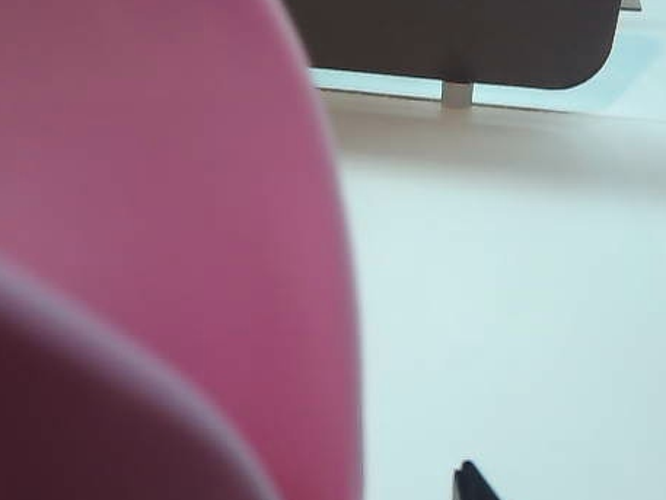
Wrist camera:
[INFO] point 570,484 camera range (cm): 24.0
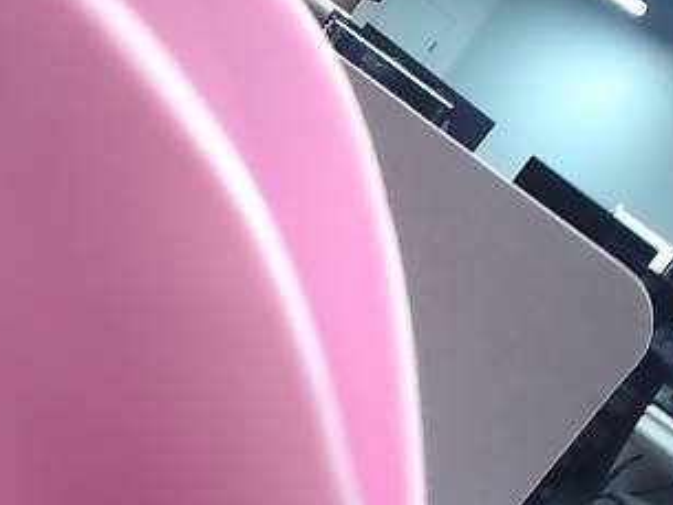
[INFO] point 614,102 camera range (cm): 542.7
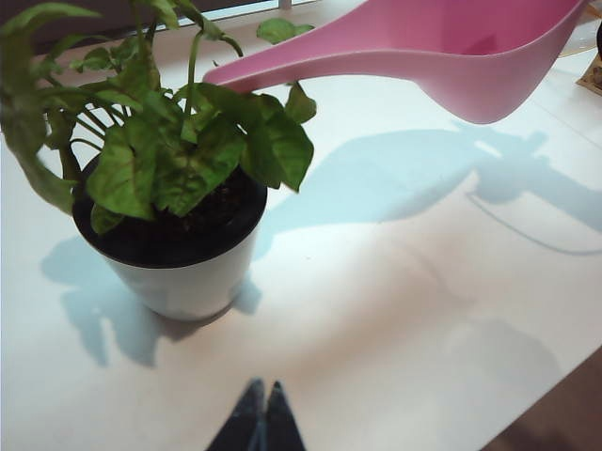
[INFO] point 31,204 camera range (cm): 44.3
